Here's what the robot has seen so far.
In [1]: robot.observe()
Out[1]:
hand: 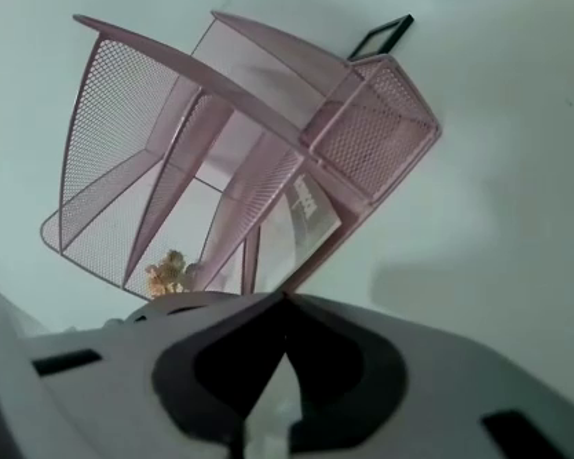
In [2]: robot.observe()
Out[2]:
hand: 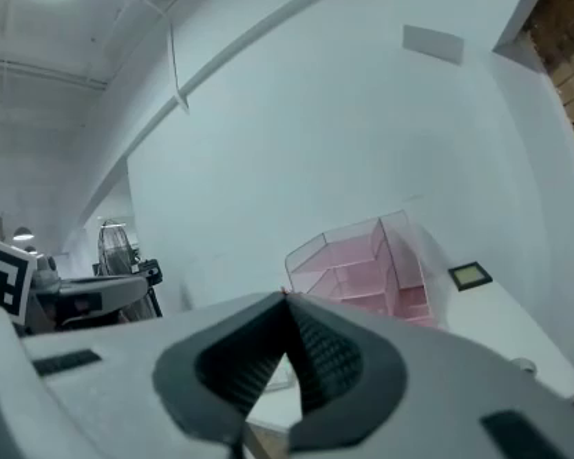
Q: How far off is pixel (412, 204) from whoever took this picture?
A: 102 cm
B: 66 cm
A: B: 66 cm
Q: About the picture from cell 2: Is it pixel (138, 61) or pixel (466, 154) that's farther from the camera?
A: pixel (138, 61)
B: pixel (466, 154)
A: A: pixel (138, 61)
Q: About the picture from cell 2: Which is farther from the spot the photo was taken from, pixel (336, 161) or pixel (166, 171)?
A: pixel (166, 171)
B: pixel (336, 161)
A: A: pixel (166, 171)
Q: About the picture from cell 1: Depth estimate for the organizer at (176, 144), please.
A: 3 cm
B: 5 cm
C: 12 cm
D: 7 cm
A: C: 12 cm
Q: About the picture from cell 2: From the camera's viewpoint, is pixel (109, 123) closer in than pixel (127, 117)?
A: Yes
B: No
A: B: No
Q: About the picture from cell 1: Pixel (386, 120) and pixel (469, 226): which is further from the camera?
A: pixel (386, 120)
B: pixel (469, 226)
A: A: pixel (386, 120)
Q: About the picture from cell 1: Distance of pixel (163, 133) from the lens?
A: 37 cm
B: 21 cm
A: A: 37 cm
